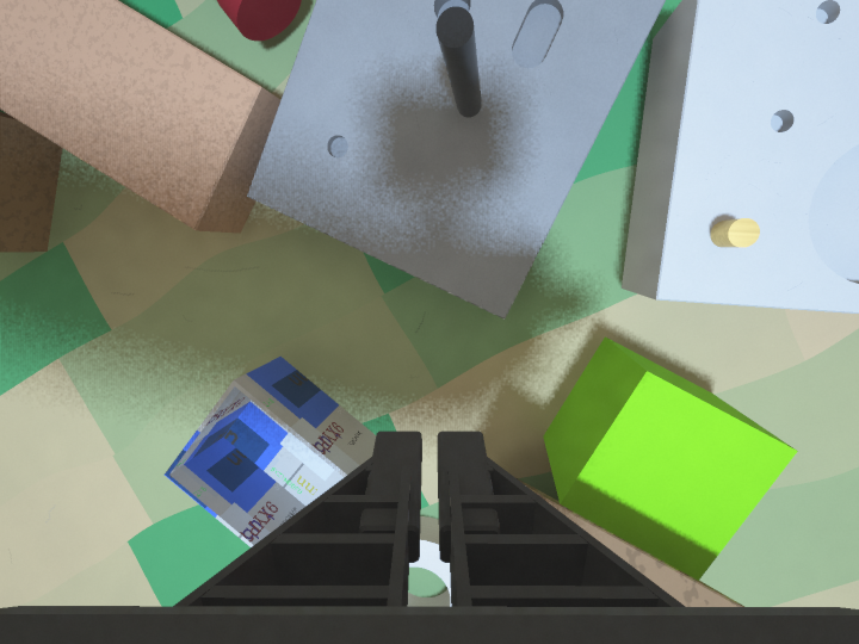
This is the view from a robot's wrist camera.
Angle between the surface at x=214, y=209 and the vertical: 0 deg
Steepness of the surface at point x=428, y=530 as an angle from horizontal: 90 deg
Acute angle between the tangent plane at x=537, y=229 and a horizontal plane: 0 deg
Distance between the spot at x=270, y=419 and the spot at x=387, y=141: 148 millimetres
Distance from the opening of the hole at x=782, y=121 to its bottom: 6 millimetres
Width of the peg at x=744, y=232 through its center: 9 millimetres
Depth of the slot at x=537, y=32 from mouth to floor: 5 millimetres
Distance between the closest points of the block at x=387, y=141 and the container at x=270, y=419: 69 millimetres
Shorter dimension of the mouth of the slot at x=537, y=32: 13 millimetres
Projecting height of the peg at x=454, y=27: 63 millimetres
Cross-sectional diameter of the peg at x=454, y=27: 9 millimetres
